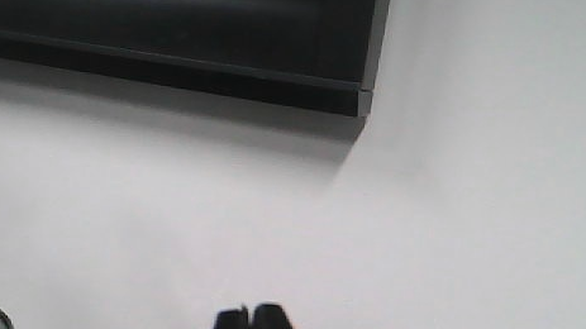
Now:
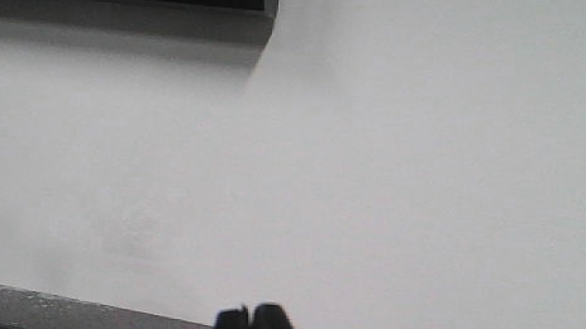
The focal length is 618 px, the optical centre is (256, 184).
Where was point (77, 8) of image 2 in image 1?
[153, 87]
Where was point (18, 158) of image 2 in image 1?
[87, 238]
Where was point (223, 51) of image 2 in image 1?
[308, 143]
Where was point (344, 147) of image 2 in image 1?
[443, 261]
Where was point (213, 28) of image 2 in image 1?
[298, 117]
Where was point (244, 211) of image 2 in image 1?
[324, 319]
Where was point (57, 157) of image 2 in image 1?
[126, 241]
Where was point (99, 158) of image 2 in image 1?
[169, 246]
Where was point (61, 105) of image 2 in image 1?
[132, 187]
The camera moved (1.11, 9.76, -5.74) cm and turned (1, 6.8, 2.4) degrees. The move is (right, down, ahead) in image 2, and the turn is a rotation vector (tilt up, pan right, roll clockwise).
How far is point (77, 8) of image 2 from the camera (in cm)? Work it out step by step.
Match in image 1: (153, 87)
Lens distortion: small
With the camera's turn undone = (153, 87) rotated by (-1, -6.8, -2.4) degrees = (72, 102)
Disparity in y = 102 - 8 = 94 px
Pixels from centre = 102 - 184 = -82 px
Depth = (focal length · move down - pixels from centre · move ahead) / disparity = (618 · 9.76 - (-82) · (-5.74)) / 94 = (6031.68 - 470.68) / 94 = 5561 / 94 = 59.2 cm
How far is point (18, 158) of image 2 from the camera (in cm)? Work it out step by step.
Match in image 1: (87, 238)
Lens distortion: small
With the camera's turn undone = (87, 238) rotated by (-1, -6.8, -2.4) degrees = (8, 260)
Disparity in y = 260 - 158 = 102 px
Pixels from centre = 260 - 184 = 76 px
Depth = (focal length · move down - pixels from centre · move ahead) / disparity = (618 · 9.76 - 76 · (-5.74)) / 102 = (6031.68 - (-436.24)) / 102 = 6467.92 / 102 = 63.4 cm
